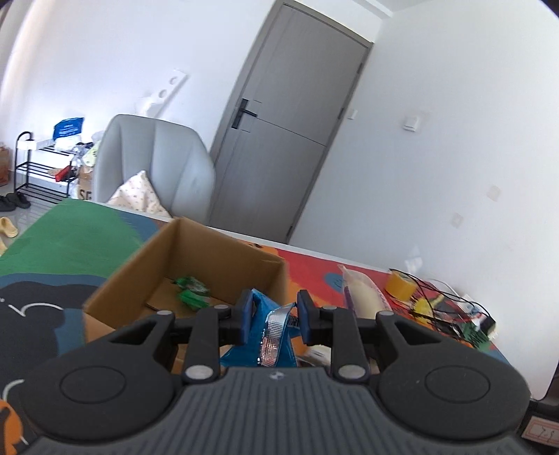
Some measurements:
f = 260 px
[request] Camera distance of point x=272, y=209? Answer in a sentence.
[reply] I'd say 2.12 metres.
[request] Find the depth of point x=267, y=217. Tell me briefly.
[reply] Approximately 2.14 metres.
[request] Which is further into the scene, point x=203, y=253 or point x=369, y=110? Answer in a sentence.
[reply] It would be point x=369, y=110.
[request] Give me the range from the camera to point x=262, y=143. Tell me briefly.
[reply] Maybe 1.85 metres.
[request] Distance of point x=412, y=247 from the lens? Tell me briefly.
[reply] Maybe 1.04 metres.
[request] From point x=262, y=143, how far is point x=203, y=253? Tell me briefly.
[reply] 1.67 metres or so.
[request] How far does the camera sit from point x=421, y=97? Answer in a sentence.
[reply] It's 1.10 metres away.
